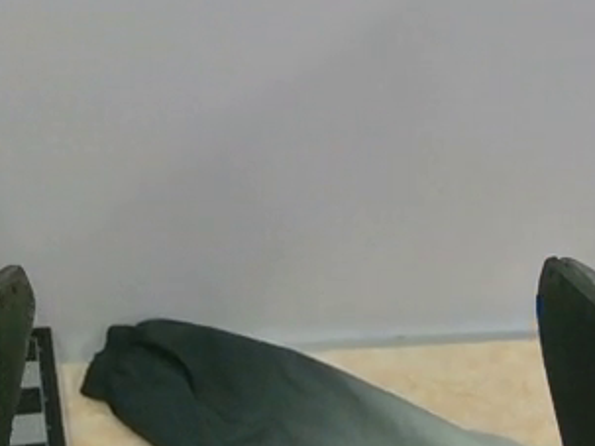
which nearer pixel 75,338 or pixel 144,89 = pixel 144,89
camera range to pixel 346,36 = 79.4 cm
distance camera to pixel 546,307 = 14.6 cm
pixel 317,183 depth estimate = 88.2 cm
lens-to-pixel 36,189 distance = 79.8 cm
